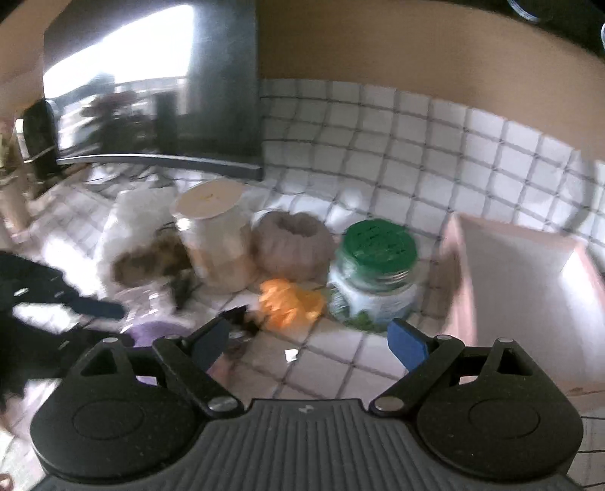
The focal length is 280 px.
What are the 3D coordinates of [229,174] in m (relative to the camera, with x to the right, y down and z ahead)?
(-0.093, -0.100, 0.336)

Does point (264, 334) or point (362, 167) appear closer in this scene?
point (264, 334)

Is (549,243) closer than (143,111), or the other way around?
(549,243)

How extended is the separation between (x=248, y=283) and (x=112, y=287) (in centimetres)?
17.2

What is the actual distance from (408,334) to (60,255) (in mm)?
510

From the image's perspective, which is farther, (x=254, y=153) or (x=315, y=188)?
(x=315, y=188)

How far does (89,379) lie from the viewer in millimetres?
53

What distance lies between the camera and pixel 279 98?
39.4 cm

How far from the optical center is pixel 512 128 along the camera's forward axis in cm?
24.6

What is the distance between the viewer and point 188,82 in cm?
27.8

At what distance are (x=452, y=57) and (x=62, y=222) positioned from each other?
669mm

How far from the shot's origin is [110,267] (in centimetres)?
28.6

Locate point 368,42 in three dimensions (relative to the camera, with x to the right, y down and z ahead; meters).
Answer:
(0.081, -0.270, 0.283)

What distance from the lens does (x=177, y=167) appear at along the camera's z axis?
37.1 centimetres

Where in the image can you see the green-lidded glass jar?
[373,272]

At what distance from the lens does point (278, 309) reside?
26.5 centimetres

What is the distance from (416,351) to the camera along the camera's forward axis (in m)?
0.101

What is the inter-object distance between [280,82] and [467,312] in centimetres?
39.3
